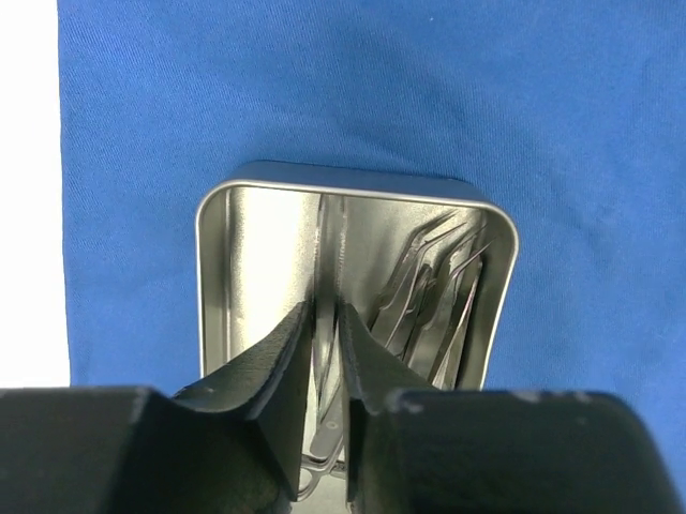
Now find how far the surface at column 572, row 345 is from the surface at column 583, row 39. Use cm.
10.5
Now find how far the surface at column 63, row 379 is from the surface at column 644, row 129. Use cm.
23.1
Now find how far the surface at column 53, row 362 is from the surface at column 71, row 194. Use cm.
7.4
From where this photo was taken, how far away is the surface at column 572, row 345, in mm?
158
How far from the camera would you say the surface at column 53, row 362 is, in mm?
170
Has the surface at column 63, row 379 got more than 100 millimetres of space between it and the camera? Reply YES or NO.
YES
